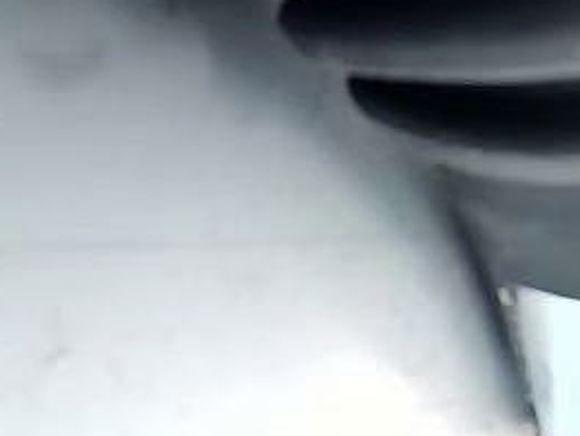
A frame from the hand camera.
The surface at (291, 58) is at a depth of 7.5 centimeters.
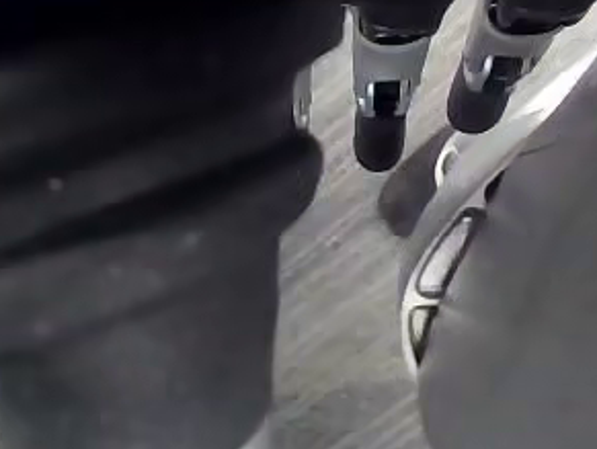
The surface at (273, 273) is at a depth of 7.3 centimeters.
